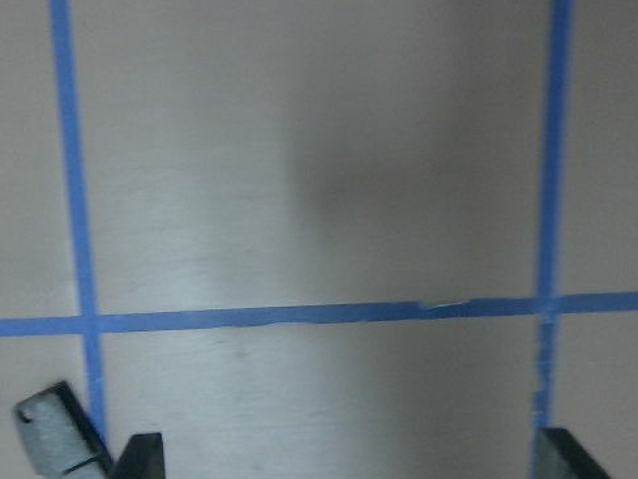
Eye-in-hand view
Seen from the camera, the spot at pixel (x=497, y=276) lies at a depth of 31.3 centimetres.
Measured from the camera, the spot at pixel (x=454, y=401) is 32.6 centimetres away.
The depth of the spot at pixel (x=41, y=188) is 30.9 centimetres.
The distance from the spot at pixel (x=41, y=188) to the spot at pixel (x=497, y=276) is 24.0 centimetres.
